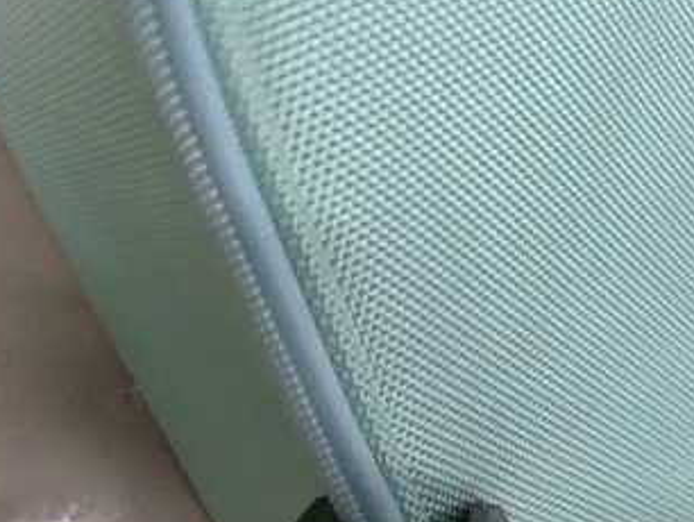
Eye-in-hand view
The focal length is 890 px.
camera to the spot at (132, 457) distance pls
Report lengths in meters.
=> 0.195 meters
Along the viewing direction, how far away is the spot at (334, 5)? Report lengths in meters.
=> 0.117 meters
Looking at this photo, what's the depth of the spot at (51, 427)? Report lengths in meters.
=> 0.186 meters
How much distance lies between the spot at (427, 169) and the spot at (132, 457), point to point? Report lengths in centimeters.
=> 10.7 centimeters
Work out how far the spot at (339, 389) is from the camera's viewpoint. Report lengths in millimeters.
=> 118 millimeters
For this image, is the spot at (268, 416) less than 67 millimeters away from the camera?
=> no
